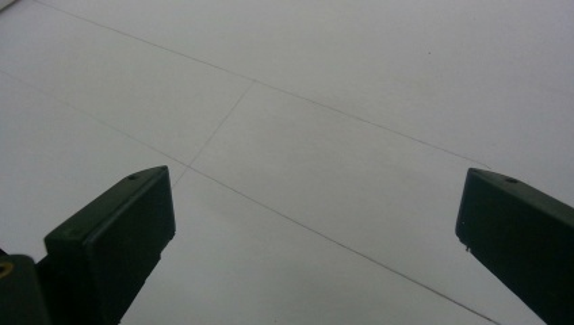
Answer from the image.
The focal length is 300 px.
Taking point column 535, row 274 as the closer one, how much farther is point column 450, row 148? Roughly 135 millimeters.
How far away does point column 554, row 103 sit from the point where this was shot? Roughly 215 millimeters.
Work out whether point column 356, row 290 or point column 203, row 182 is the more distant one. Point column 203, row 182.
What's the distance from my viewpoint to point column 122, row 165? Roughly 224 millimeters.
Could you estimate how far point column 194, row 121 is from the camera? Roughly 237 millimeters.
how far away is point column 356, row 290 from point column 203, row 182 Roughly 124 millimeters.
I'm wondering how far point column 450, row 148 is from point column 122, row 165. Roughly 241 millimeters.
